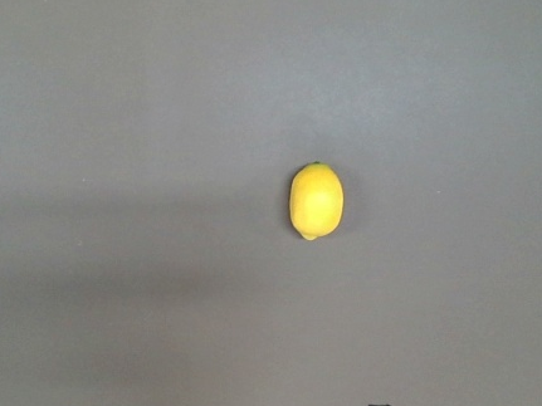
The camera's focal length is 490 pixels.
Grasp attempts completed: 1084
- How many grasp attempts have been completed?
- A total of 1084 grasp attempts have been completed.
- What depth would a depth sensor at the camera report for the lemon at (317, 201)? Round it.
- About 55 centimeters.
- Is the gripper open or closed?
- This cannot be determined, as the gripper is not clearly visible in the photo.
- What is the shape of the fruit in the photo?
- The fruit is oval.
- Can you tell how far the surface at (138, 18) is from the camera? Round it.
- Approximately 58 centimeters.
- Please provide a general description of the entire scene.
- The photo shows a yellow lemon resting on a plain grey surface. The surface is otherwise largely empty, with soft shadows across its left side. A small dark object is only just visible at the bottom edge.
